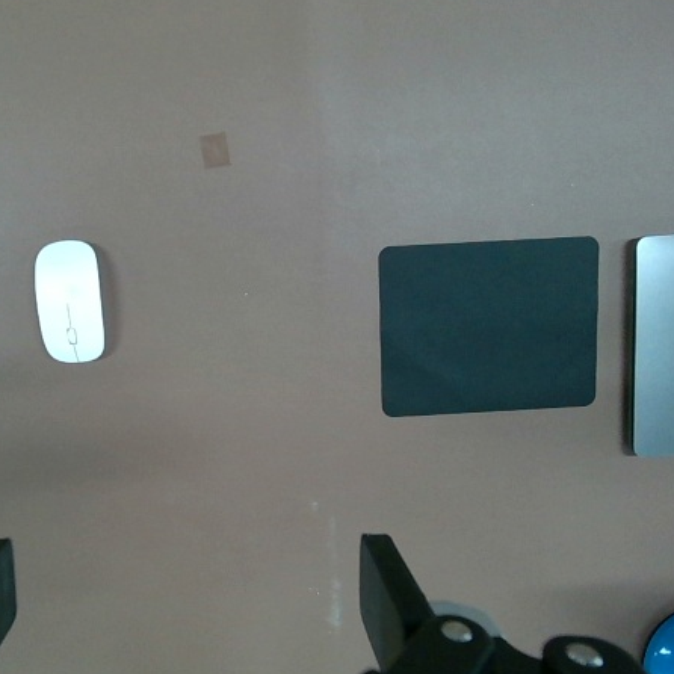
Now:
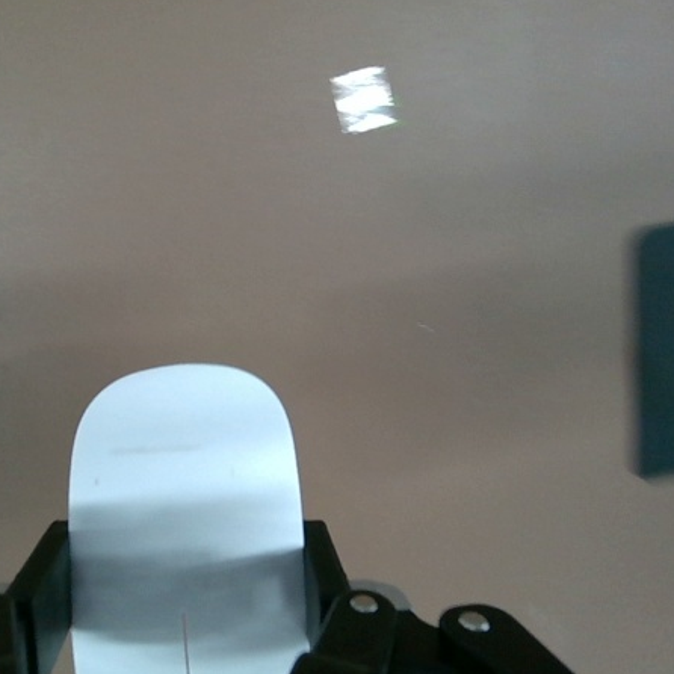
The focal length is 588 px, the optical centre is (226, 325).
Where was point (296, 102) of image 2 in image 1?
[168, 137]
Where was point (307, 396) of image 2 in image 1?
[163, 318]
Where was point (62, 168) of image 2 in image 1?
[29, 161]
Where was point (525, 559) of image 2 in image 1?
[303, 450]
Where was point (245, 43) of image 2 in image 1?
[141, 101]
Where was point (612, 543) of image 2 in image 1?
[362, 445]
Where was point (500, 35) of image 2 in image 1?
[289, 112]
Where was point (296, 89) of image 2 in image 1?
[169, 130]
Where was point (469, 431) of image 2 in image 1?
[266, 354]
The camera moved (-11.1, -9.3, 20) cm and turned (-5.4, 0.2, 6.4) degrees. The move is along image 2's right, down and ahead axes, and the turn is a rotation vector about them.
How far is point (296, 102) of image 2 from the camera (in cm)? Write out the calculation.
Same point in image 1: (168, 137)
Lens distortion: small
Corrected for the turn = (168, 137) rotated by (5.4, -0.2, -6.4) degrees = (139, 82)
Parallax in x = 139 - 296 = -157 px
Pixels from centre = 139 - 226 = -87 px
Depth = (focal length * move right - pixels from centre * move ahead) / parallax = (588 * (-11.1) - (-87) * 20) / (-157) = (-6526.8 - (-1740)) / (-157) = -4786.8 / (-157) = 30.5 cm
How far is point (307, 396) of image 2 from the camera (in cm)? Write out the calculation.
Same point in image 1: (163, 318)
Lens distortion: small
Corrected for the turn = (163, 318) rotated by (5.4, -0.2, -6.4) degrees = (157, 270)
Parallax in x = 157 - 307 = -150 px
Pixels from centre = 157 - 226 = -69 px
Depth = (focal length * move right - pixels from centre * move ahead) / parallax = (588 * (-11.1) - (-69) * 20) / (-150) = (-6526.8 - (-1380)) / (-150) = -5146.8 / (-150) = 34.3 cm
